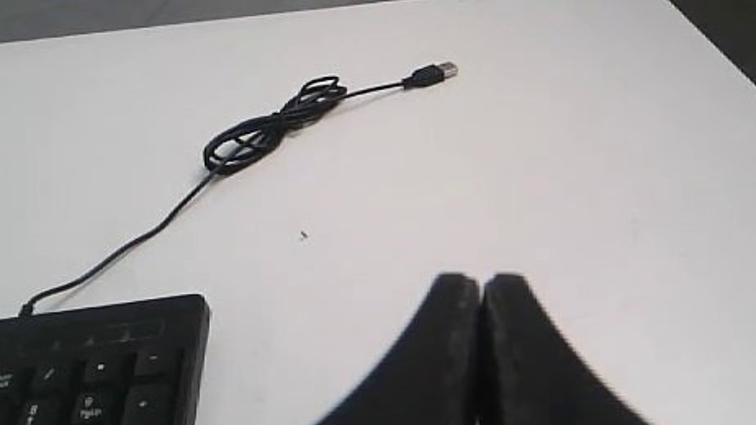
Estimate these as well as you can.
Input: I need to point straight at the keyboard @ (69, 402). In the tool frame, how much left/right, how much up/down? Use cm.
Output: The gripper should go 13.9 centimetres to the left and 10.8 centimetres down.
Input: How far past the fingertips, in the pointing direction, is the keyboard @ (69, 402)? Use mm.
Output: It's 135 millimetres.
